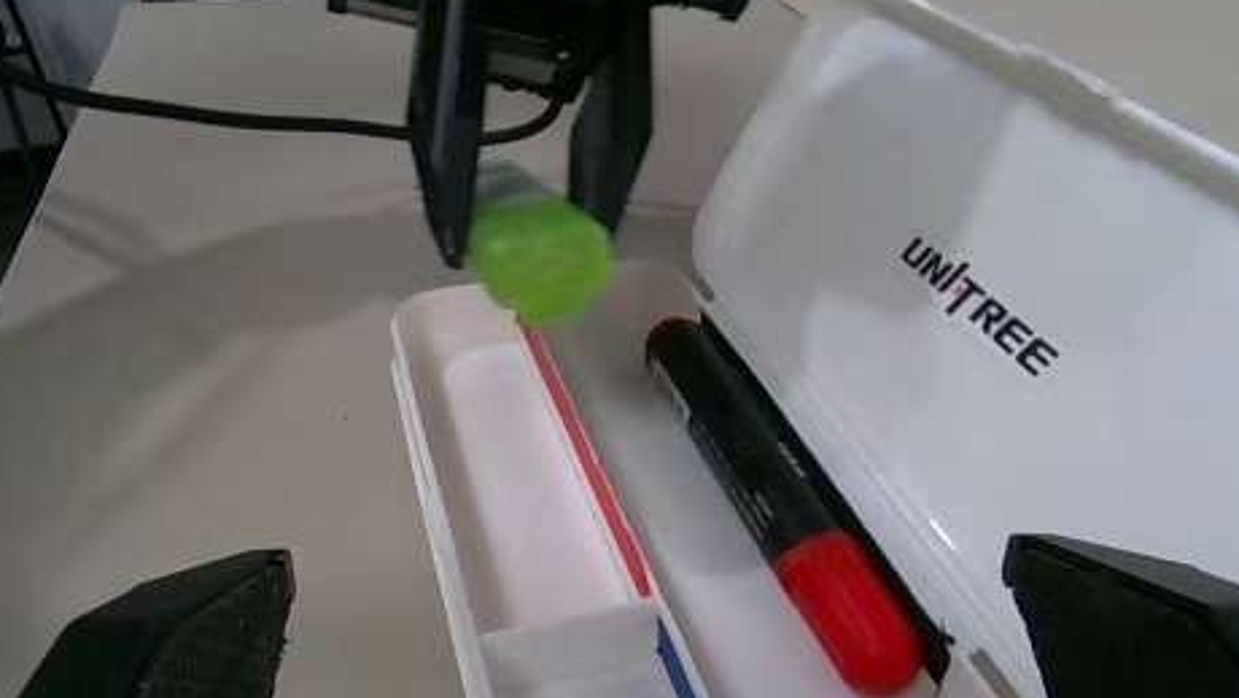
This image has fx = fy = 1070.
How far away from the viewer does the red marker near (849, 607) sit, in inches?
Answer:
8.1 inches
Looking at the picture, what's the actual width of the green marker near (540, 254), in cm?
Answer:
3.4 centimeters
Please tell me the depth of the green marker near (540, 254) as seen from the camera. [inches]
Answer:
9.0 inches
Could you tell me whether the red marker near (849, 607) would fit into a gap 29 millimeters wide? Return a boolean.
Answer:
true
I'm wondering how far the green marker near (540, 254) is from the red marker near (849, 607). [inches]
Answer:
3.8 inches
